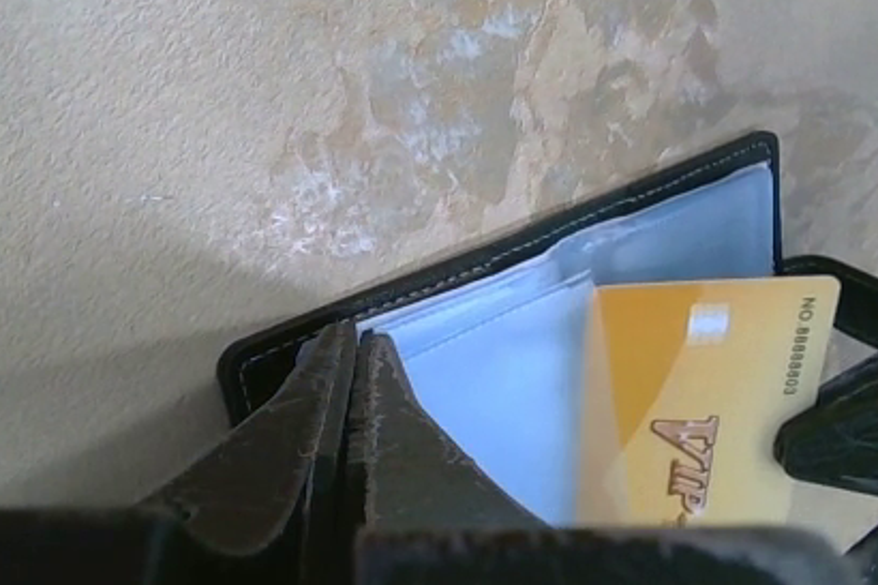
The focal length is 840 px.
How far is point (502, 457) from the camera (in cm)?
17.8
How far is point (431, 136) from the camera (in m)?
0.16
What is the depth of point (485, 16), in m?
0.16
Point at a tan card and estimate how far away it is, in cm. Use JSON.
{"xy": [699, 365], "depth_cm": 17.9}
